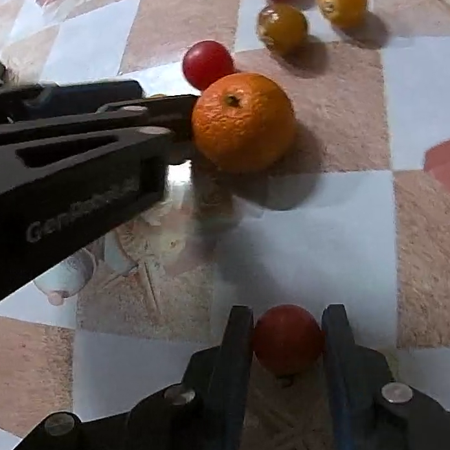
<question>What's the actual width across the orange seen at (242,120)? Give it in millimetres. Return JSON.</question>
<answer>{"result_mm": 35}</answer>
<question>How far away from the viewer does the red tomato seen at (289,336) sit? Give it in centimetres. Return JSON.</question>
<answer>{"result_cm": 11.0}</answer>
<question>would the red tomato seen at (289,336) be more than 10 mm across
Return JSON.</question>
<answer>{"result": true}</answer>
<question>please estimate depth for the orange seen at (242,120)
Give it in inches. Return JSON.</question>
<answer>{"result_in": 5.0}</answer>
